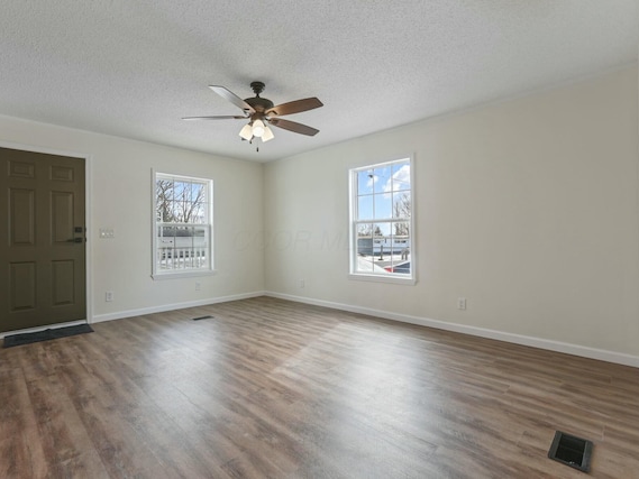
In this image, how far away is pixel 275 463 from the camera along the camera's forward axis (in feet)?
5.48

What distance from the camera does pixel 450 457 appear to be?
5.76 ft

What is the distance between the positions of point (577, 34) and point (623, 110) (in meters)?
0.97

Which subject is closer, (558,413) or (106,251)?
(558,413)

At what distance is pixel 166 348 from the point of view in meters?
3.39

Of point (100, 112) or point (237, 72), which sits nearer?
point (237, 72)

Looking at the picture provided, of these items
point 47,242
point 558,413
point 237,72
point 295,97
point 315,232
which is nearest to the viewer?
point 558,413

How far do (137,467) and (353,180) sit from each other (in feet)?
14.1

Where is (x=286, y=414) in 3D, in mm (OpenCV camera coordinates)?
(-213, 1121, 2141)

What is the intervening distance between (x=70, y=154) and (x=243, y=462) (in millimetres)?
4390

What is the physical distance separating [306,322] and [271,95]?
2782mm

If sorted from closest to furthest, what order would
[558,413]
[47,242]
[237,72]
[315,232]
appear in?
[558,413] → [237,72] → [47,242] → [315,232]

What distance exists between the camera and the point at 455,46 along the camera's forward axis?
2.61 meters

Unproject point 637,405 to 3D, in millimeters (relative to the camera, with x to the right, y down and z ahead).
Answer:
(2078, 1090, 2312)

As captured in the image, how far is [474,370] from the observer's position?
2864 millimetres

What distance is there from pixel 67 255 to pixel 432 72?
4.70m

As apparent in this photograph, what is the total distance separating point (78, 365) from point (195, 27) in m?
2.97

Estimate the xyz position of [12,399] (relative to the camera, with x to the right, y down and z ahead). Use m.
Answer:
(-2.18, 1.14, 2.28)

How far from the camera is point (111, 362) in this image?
2972 millimetres

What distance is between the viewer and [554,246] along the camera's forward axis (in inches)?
132

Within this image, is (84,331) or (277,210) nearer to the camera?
(84,331)

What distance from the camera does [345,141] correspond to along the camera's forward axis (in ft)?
16.8

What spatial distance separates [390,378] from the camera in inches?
107
